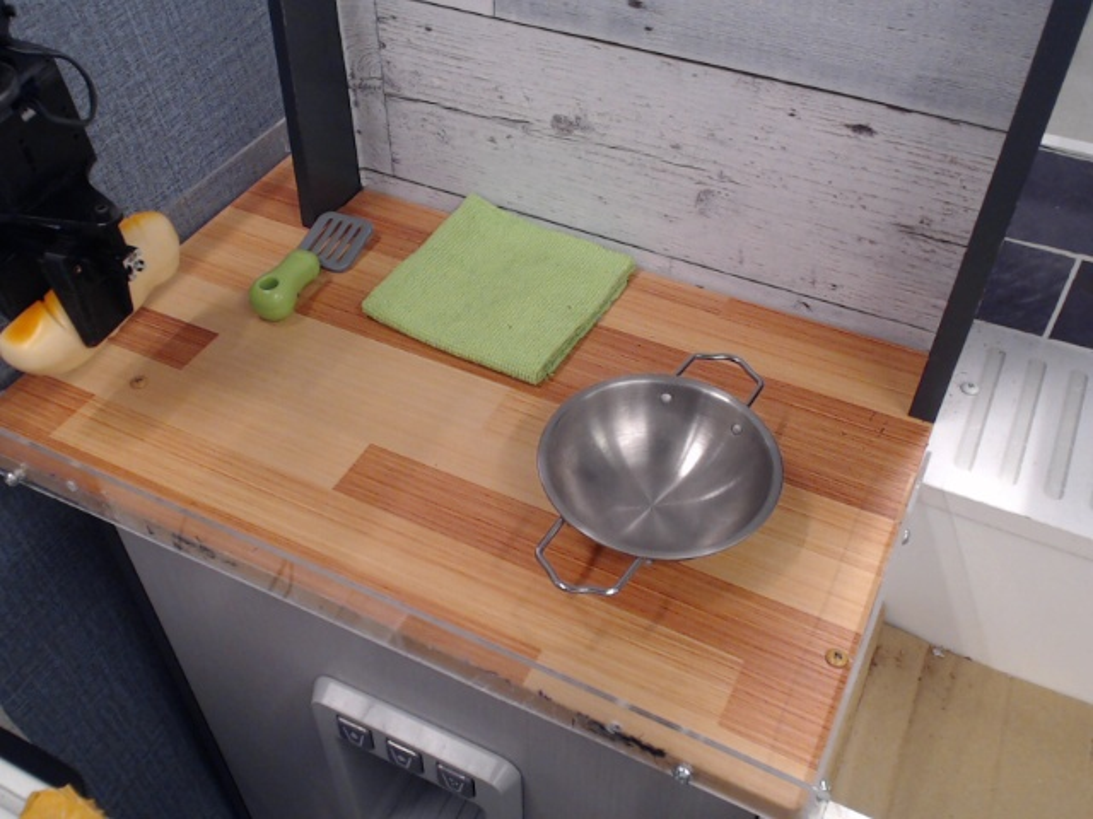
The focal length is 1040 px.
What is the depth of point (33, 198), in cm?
39.5
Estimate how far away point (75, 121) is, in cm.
40.6
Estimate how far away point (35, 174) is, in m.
0.394
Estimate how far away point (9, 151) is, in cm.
38.1
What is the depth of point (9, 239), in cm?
41.5
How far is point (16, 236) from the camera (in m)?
0.412
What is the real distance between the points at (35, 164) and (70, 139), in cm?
2.0
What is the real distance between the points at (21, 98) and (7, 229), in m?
0.059
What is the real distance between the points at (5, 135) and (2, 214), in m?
0.031
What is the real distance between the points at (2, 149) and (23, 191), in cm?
1.8
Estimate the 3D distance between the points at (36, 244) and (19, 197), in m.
0.025
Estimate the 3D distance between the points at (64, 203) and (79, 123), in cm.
3.8
